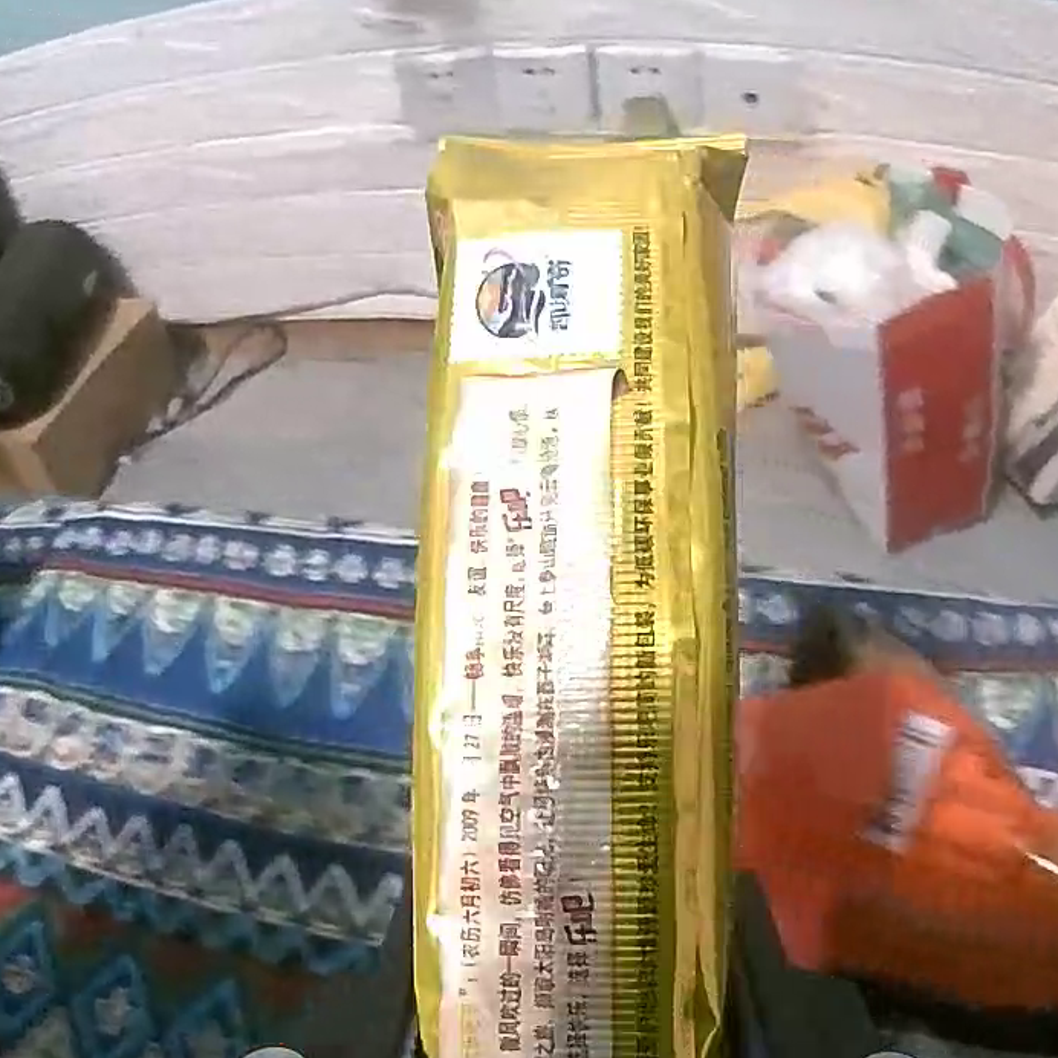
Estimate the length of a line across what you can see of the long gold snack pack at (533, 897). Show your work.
Real size ≈ 3.2 cm
Endpoints: (405, 896), (729, 900)
Size in the image = √((729 − 405)² + (900 − 896)²) = 324 px
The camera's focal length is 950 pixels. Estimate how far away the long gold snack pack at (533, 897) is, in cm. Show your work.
Distance from the camera = focal length × real size / size in the image = 950 × 3.2 / 324 = 9.4 cm
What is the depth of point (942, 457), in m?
0.680
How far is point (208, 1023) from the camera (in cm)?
25.5
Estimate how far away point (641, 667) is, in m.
0.091
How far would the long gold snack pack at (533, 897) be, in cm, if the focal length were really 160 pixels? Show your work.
Distance from the camera = focal length × real size / size in the image = 160 × 3.2 / 324 = 1.6 cm
